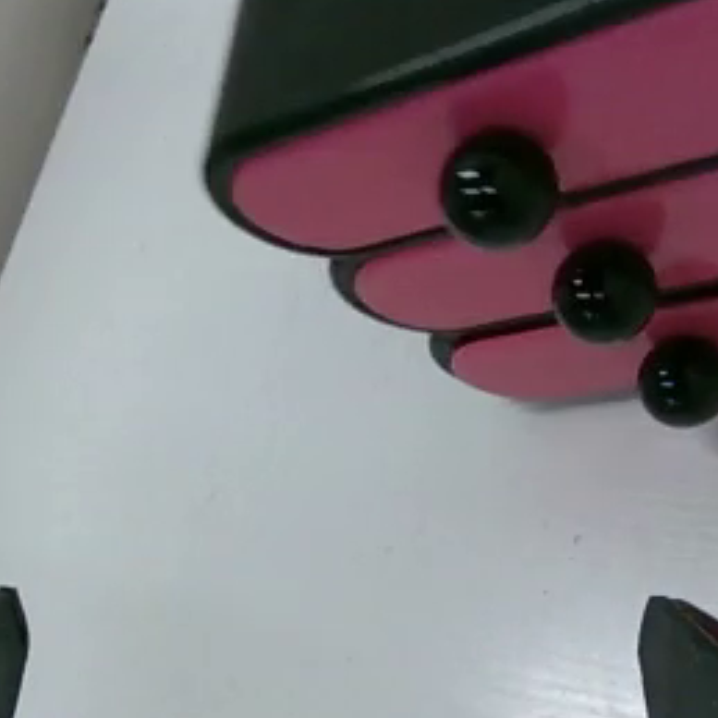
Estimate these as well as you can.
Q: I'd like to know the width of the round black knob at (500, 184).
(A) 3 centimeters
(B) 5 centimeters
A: A
